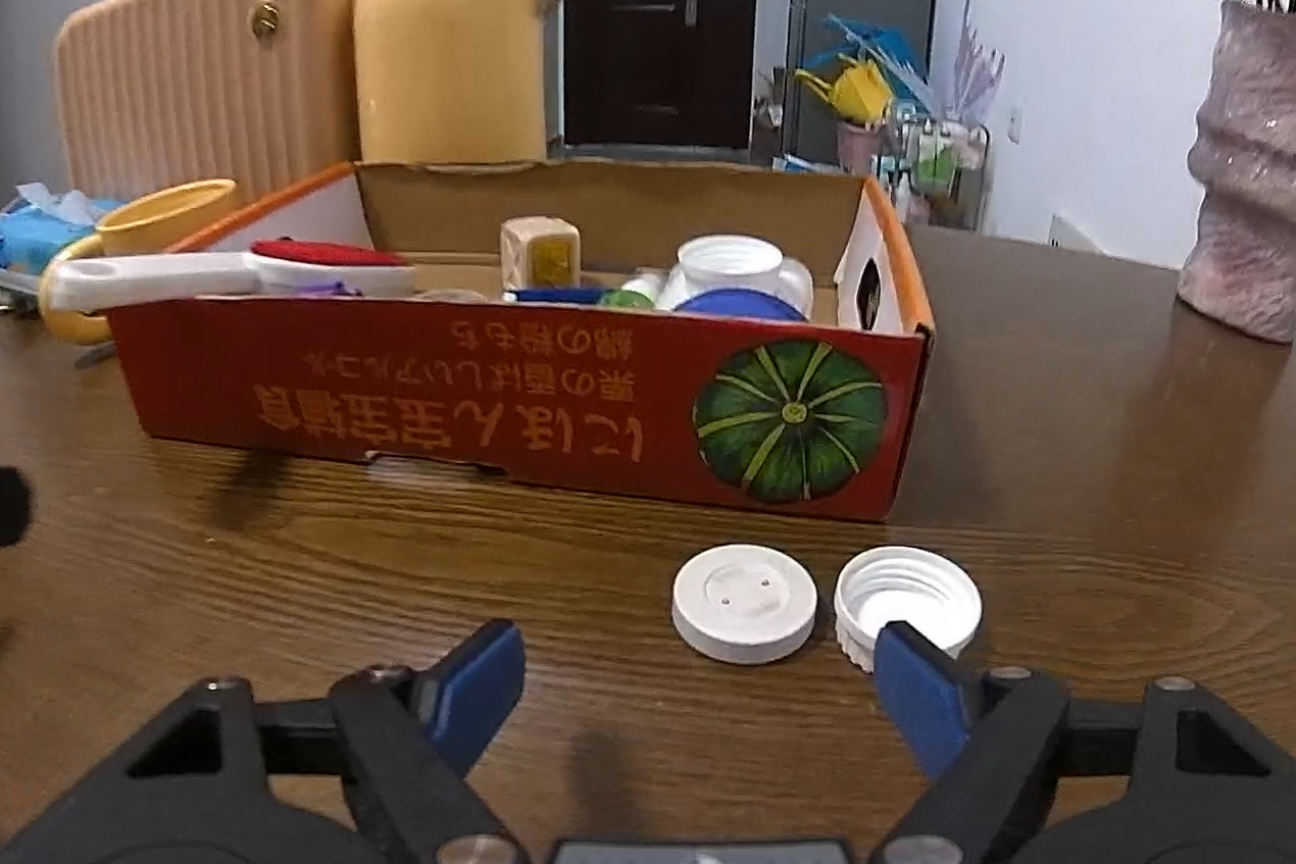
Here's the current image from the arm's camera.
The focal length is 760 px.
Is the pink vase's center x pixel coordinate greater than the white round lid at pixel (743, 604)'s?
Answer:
Yes
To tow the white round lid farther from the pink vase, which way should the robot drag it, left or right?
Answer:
Left
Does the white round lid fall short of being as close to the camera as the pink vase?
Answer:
No
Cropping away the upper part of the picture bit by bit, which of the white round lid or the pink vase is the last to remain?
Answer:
The white round lid
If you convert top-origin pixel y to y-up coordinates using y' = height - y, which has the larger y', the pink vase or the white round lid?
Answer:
The pink vase
